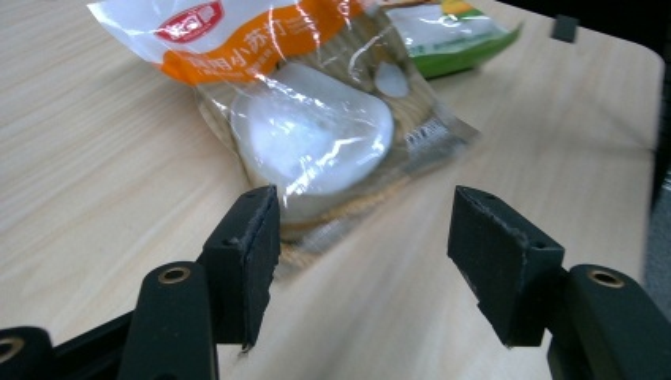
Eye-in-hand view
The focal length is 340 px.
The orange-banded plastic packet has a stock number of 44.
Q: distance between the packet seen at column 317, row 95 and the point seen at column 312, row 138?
3.1 centimetres.
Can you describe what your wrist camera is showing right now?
I see a light wood-grain tabletop with a shiny plastic packet on it, partly clear and partly printed, and another packet with green on it behind. My two black gripper fingers are open at the lower left and lower right. A dark area is visible past the table's edge on the right.
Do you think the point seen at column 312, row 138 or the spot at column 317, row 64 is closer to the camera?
The point seen at column 312, row 138.
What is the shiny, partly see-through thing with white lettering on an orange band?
A plastic packet
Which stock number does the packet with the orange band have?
44
